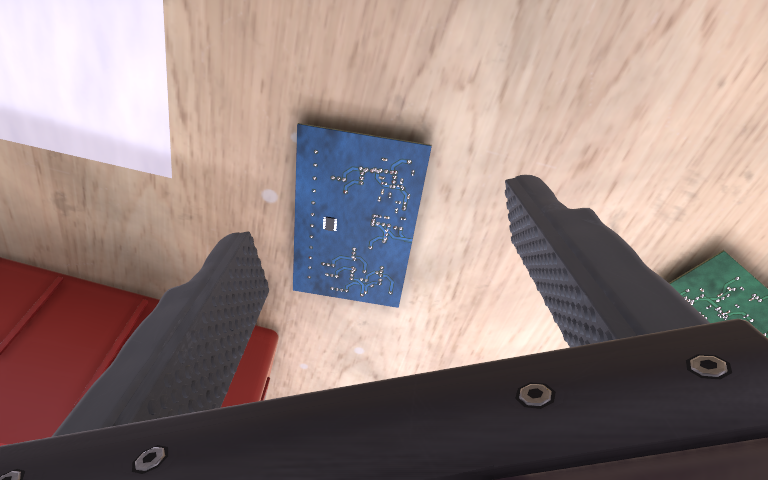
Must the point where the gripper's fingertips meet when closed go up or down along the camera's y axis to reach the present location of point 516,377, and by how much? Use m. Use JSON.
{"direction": "down", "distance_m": 0.019}

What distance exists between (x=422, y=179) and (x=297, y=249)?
9.2 cm

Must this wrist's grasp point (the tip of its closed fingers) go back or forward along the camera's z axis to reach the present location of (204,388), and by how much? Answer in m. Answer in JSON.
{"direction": "back", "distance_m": 0.056}

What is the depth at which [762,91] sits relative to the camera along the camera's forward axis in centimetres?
25.3

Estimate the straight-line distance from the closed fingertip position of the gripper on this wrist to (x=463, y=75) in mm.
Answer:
118

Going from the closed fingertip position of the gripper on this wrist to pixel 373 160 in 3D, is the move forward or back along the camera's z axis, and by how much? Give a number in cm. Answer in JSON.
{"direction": "forward", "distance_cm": 10.0}

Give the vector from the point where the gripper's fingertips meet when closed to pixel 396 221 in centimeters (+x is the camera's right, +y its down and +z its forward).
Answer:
(0.8, -1.0, 12.3)

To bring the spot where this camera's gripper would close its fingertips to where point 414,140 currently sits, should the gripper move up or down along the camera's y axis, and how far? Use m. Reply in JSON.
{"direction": "up", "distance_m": 0.052}

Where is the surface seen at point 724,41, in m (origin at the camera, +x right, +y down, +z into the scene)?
(0.152, -0.089, 0.242)

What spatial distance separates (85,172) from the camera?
1.062ft

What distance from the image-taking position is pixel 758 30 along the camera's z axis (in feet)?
0.779

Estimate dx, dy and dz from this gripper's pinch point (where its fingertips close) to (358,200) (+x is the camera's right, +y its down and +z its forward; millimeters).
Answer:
(-14, -21, 117)

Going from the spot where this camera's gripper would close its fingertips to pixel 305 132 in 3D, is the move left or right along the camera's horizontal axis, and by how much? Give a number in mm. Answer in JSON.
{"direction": "left", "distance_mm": 40}

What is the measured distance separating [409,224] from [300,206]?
6.3 cm

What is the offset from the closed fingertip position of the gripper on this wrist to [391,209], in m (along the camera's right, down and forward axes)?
(0.005, -0.016, 0.118)

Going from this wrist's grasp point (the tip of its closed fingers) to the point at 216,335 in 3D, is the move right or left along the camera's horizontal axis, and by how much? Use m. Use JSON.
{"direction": "left", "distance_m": 0.043}

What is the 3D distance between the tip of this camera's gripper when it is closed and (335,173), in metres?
0.116

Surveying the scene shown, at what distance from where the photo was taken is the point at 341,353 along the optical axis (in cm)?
40.3

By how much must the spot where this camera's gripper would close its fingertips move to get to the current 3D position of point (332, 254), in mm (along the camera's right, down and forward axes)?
(-31, 10, 143)

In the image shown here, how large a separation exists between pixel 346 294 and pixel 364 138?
113mm
